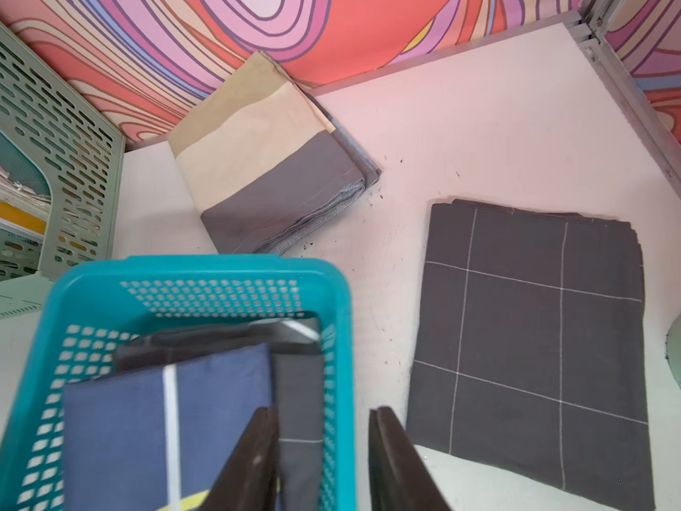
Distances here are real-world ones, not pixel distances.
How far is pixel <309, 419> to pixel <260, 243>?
7.5 in
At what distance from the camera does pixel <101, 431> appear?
9.5 in
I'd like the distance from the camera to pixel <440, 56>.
18.6 in
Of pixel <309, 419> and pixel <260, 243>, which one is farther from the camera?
Pixel <260, 243>
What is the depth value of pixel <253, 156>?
16.6 in
